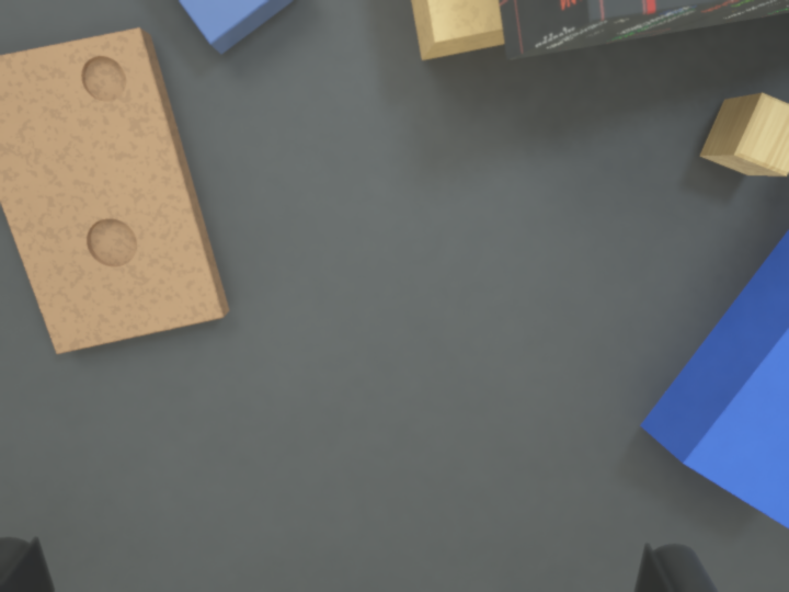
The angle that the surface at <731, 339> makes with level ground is 90 degrees.
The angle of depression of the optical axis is 76 degrees.
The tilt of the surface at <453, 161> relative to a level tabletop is 0 degrees.
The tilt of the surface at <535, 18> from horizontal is 77 degrees.
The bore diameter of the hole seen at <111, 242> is 2 centimetres.
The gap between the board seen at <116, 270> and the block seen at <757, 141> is 22 centimetres.
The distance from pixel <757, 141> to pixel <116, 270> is 26 centimetres.
